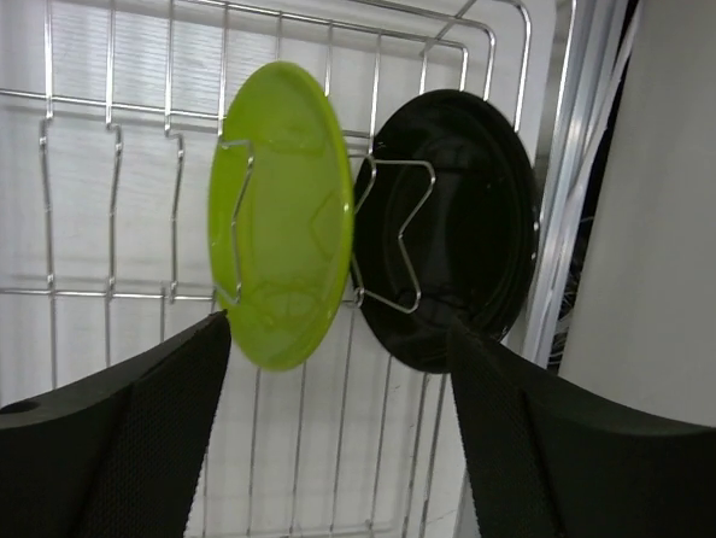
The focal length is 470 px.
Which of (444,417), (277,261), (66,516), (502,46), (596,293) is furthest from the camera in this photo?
(596,293)

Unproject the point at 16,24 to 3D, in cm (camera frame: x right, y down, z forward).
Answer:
(-18.9, -13.5, 26.0)

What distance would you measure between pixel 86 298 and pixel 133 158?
94mm

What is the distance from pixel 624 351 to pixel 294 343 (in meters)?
0.29

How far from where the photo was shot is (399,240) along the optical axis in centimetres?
26.2

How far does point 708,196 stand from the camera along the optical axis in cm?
31.7

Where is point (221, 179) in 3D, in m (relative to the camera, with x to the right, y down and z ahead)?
(-0.080, -0.052, 0.275)

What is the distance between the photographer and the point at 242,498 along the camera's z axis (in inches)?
13.81

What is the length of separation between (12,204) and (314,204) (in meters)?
0.20

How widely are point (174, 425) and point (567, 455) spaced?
8.1cm

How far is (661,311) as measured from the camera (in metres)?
0.34

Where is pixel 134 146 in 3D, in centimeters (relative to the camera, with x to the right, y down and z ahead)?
(-13.6, -7.4, 28.6)

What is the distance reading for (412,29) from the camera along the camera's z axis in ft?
1.01

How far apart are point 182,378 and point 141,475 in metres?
0.03

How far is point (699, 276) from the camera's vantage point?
31.5 cm

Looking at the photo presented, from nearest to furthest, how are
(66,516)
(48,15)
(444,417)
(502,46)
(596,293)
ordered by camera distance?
(66,516) < (48,15) < (502,46) < (444,417) < (596,293)

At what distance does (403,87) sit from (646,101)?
0.687 feet

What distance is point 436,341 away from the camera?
24.4 centimetres

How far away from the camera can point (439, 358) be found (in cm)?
24.2

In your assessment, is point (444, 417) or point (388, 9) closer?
point (388, 9)

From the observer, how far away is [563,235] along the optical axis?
416mm

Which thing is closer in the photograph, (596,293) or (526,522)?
(526,522)

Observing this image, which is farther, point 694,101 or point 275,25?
point 694,101
